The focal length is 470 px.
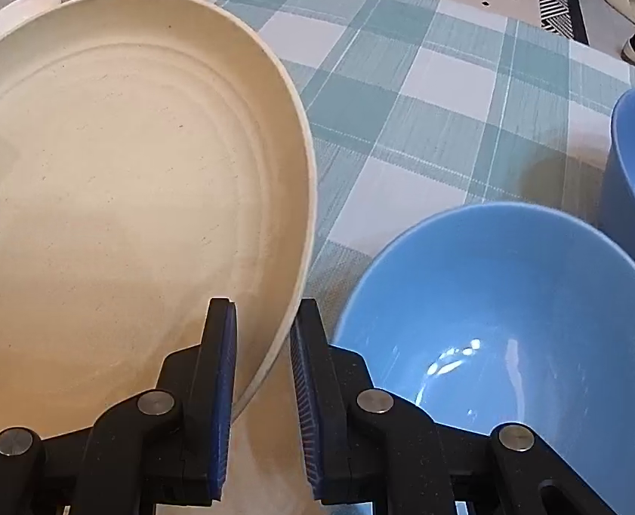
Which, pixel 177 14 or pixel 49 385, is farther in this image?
pixel 177 14

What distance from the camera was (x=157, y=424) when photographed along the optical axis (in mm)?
72

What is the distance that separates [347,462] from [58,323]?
0.120 meters

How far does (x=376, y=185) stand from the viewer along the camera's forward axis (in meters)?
0.304

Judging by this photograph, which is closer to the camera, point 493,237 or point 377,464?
point 377,464

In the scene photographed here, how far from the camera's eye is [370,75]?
14.12 inches

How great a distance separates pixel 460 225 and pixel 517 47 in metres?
0.294

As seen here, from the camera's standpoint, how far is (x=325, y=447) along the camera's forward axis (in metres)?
0.074

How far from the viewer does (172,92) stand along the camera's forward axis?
0.161 m

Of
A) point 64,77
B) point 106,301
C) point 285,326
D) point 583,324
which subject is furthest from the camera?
point 583,324

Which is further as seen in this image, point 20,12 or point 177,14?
point 20,12

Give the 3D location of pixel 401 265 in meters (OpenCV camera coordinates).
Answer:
(0.036, 0.004, 0.194)

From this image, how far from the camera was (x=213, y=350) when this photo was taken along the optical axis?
9.5 cm

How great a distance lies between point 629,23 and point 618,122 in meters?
1.493

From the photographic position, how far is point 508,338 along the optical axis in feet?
0.749

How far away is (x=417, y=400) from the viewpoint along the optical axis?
0.731 feet

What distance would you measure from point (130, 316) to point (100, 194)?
0.049m

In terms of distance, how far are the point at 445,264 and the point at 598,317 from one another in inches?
3.36

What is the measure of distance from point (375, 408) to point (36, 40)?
202mm

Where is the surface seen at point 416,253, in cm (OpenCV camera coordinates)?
(4.3, -0.1, 19.7)

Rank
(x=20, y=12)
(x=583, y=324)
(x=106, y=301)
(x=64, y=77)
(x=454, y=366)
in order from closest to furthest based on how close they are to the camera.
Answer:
1. (x=106, y=301)
2. (x=64, y=77)
3. (x=583, y=324)
4. (x=454, y=366)
5. (x=20, y=12)

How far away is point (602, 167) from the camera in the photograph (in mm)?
316

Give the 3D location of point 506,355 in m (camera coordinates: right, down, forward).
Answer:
(0.101, 0.054, 0.229)
